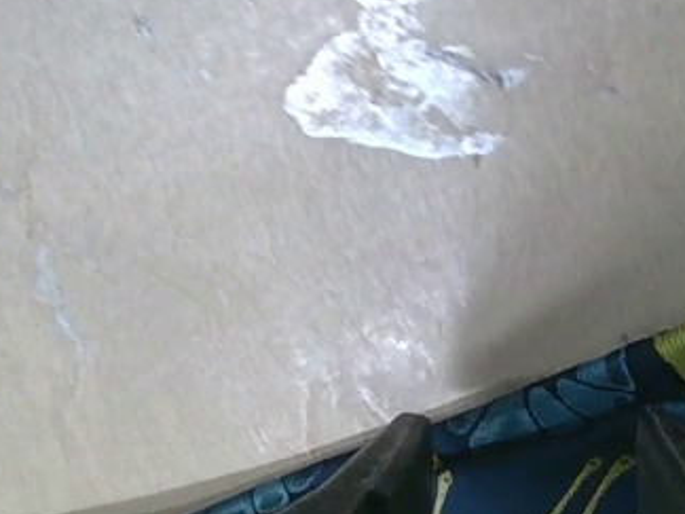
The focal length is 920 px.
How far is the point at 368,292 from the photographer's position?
0.515 feet

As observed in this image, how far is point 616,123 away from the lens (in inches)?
5.02

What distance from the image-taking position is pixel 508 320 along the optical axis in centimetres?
14.8

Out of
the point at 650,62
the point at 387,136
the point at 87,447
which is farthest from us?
the point at 87,447

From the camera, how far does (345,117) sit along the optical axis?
0.145 m

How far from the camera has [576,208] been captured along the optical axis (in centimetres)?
13.5

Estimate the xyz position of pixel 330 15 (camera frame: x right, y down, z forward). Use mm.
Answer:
(-1, -35, 139)

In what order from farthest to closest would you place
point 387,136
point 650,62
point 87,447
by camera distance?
point 87,447, point 387,136, point 650,62

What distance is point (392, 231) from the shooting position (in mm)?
150

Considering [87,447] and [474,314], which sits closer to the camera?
[474,314]

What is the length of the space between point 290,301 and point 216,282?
1.4cm

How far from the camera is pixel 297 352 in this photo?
0.168m

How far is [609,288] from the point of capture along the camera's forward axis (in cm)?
13.8

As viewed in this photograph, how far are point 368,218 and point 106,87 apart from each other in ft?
0.154

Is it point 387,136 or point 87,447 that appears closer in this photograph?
point 387,136

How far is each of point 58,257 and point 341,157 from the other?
0.062 metres

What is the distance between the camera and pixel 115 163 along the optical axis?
6.54 inches

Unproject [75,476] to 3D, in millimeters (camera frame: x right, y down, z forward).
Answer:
(-55, 47, 206)

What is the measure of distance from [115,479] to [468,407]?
0.273ft

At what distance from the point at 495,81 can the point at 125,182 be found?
6.8cm

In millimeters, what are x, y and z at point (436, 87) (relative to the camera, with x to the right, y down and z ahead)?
(14, -25, 137)

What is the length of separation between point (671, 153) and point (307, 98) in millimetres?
55
